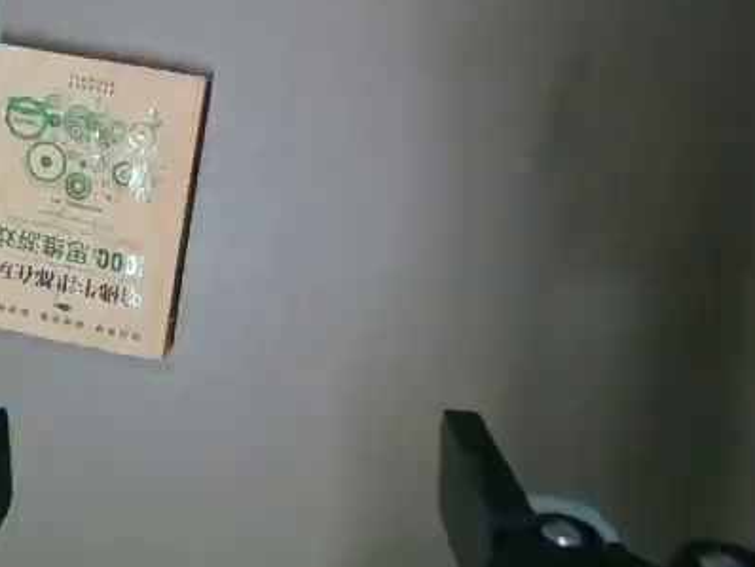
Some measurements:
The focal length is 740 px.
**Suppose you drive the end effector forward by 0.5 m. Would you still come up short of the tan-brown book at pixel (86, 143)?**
no

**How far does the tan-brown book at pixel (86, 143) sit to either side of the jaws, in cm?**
My estimate is 13.9 cm left.

